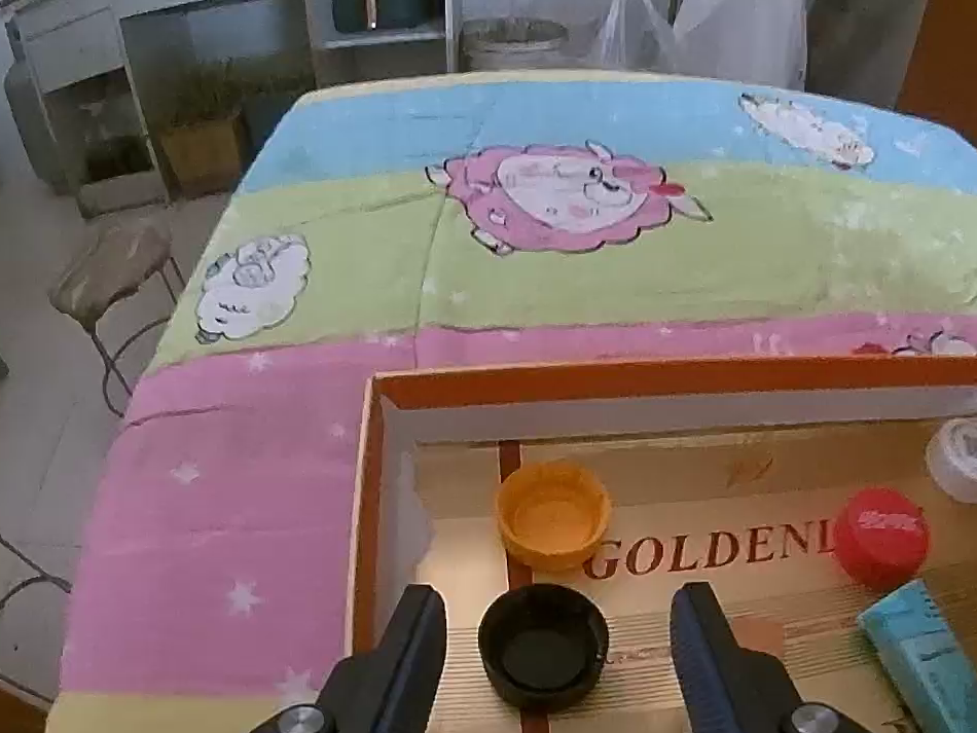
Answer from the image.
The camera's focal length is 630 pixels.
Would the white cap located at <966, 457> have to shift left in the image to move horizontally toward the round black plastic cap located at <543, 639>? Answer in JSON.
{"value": "yes"}
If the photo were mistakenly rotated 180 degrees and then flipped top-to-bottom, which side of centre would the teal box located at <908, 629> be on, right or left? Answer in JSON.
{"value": "left"}
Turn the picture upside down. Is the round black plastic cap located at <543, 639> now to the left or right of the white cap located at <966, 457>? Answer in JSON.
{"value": "right"}
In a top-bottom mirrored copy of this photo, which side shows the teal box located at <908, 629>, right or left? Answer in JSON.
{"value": "right"}
